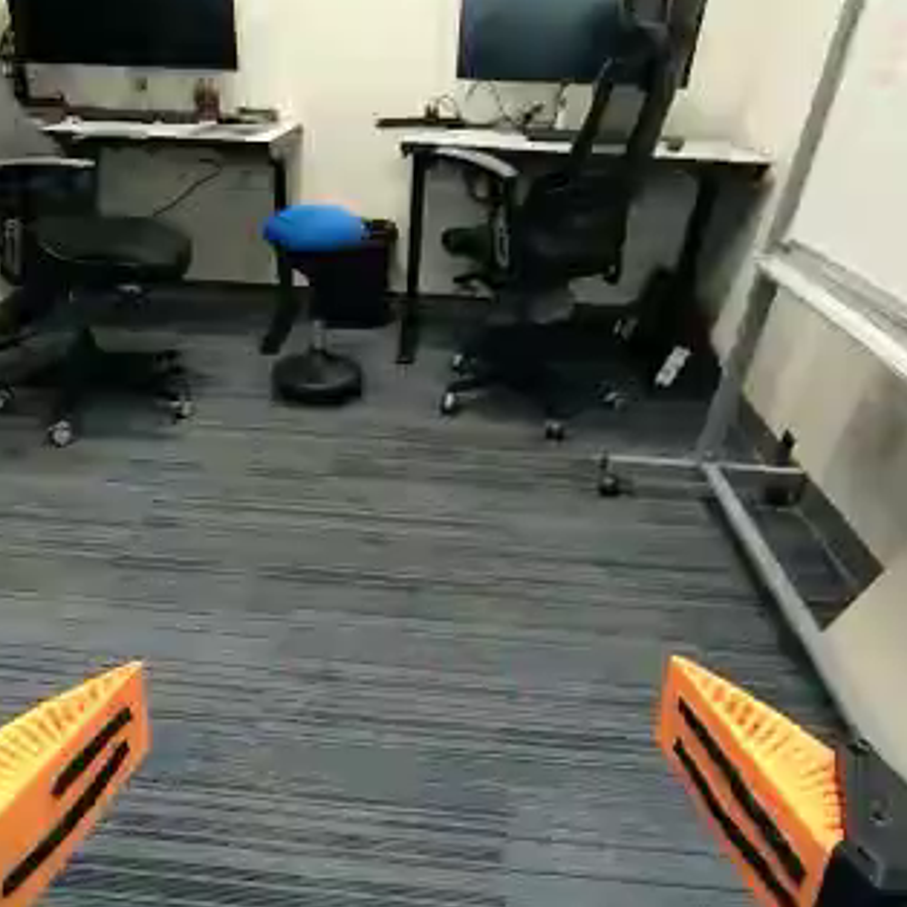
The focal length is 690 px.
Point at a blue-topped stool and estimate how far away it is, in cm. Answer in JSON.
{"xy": [333, 246], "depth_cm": 207.7}
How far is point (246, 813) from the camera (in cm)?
115.1
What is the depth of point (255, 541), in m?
1.75
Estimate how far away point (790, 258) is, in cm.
153.9
